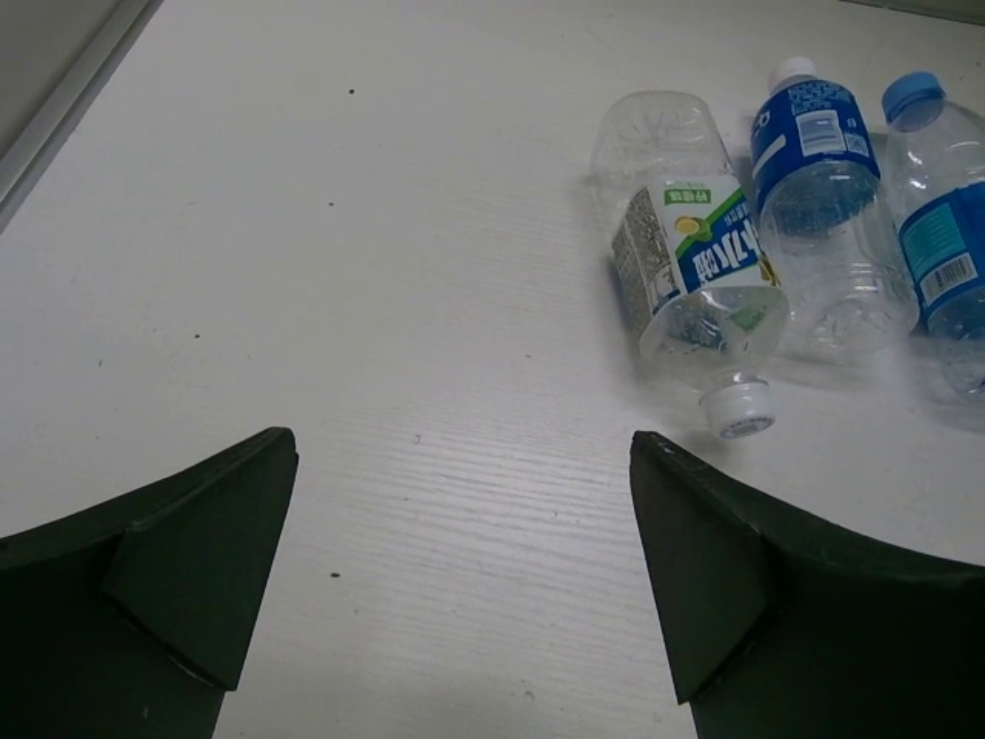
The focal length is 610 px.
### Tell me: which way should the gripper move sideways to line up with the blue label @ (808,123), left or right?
Right.

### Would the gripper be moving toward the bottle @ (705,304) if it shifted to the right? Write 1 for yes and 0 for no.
1

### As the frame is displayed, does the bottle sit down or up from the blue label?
Down.

